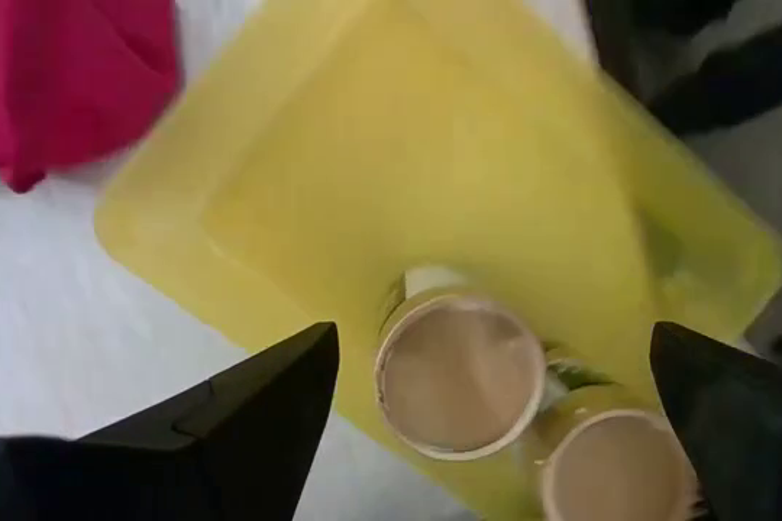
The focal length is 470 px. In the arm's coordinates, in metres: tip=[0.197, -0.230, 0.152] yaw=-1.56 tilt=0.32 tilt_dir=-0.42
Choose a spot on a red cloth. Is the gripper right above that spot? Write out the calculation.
Red cloth: at (84, 65)
Going straight down, the gripper lands at: (467, 313)
Gap right in the picture ≈ -0.157 m
Gap up in the picture ≈ 0.102 m
Picture right, in the arm's axes = (cos(yaw), sin(yaw)) = (cos(-1.56), sin(-1.56)) = (0.011, -1.000)
Picture up, in the arm's axes = (-sin(yaw), cos(yaw)) = (1.000, 0.011)
Move = gap right * picture right + gap up * picture up = -0.157 * (0.011, -1.000) + 0.102 * (1.000, 0.011) = (0.100, 0.158) m
New position = tip + move = (0.197, -0.230) + (0.100, 0.158) = (0.297, -0.072) m
Length of the move = sqrt(0.100^2 + 0.158^2) = 0.187 m
Lined up (within 0.02 m)? 0.187 >= 0.02, so no
